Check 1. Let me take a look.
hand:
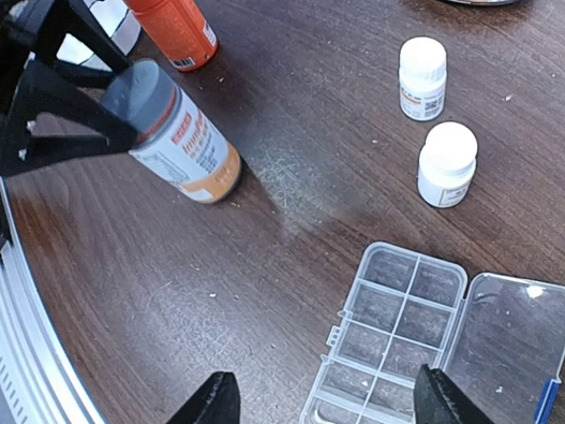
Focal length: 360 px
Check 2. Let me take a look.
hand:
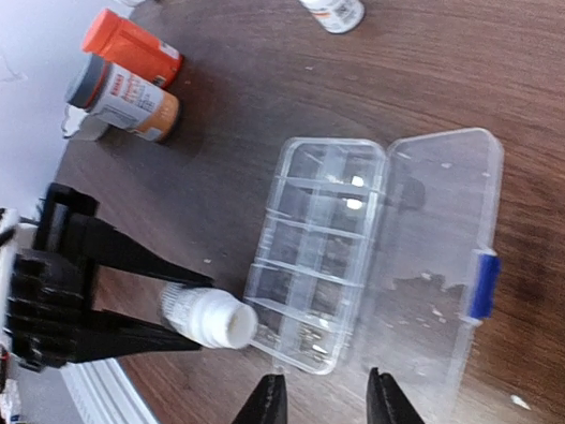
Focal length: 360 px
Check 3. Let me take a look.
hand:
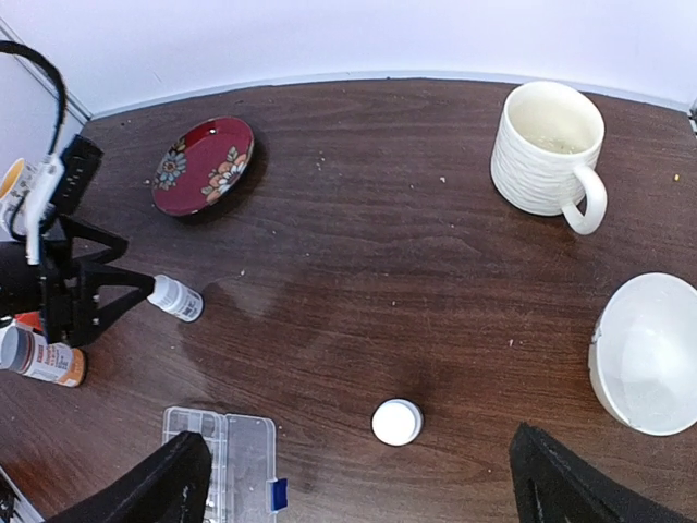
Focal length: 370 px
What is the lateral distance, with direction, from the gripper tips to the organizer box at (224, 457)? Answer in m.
Left: 0.119 metres

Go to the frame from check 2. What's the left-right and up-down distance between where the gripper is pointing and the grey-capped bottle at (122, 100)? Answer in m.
Left: 0.179 metres and up: 0.050 metres

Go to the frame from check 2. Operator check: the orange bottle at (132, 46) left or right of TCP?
Left

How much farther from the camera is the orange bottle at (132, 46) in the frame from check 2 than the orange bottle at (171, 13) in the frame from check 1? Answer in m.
0.047 metres

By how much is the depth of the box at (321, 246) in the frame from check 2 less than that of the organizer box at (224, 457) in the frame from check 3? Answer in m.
0.073 metres

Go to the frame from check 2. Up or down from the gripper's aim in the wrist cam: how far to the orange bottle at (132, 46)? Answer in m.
Up: 0.099 metres

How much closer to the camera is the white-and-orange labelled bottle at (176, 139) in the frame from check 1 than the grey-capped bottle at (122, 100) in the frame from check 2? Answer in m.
0.080 metres

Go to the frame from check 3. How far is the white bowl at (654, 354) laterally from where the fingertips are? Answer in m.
Right: 0.247 metres

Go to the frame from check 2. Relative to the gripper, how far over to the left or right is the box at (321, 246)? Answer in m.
Left: 0.002 metres

